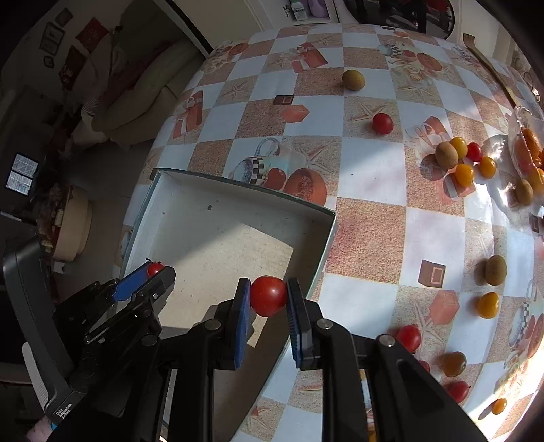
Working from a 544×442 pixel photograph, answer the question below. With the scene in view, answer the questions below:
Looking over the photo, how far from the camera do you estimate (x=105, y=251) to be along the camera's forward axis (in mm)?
1305

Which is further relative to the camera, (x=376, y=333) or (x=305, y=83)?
(x=305, y=83)

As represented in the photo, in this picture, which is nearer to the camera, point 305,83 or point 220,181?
point 220,181

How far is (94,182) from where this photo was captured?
5.573 ft

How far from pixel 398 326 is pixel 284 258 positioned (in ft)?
0.378

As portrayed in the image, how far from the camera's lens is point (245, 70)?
270 millimetres

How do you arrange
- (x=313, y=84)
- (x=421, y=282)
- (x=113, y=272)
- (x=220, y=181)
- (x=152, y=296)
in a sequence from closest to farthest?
(x=421, y=282), (x=152, y=296), (x=220, y=181), (x=313, y=84), (x=113, y=272)

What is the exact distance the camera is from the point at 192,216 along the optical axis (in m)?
0.228

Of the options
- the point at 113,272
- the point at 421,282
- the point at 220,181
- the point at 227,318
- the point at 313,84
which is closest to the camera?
the point at 227,318

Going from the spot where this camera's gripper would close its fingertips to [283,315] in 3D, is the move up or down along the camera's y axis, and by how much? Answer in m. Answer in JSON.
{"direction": "down", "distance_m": 0.034}

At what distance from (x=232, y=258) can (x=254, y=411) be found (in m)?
0.163

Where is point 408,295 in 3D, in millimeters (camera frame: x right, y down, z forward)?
(114, 51, 135)

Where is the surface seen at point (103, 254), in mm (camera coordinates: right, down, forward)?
(-1316, 179, 1305)

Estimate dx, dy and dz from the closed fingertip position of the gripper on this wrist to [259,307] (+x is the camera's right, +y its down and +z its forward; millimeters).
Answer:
(-5, 5, -18)

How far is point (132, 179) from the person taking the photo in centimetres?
131.6

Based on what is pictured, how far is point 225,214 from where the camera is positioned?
0.692 ft

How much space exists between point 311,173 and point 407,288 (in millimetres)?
134

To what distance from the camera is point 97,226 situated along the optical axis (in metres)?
1.442

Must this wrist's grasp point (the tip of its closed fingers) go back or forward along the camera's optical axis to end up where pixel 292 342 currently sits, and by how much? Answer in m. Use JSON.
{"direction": "back", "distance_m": 0.054}

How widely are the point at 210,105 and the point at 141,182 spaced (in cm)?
16.3

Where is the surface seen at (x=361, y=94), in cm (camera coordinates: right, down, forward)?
(11.1, -16.1, 18.7)

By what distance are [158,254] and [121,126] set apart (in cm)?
130.6

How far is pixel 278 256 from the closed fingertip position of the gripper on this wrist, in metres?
0.055

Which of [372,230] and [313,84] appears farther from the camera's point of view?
[313,84]

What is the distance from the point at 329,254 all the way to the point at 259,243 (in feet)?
0.207

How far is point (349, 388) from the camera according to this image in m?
0.044

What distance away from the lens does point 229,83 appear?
0.274 meters
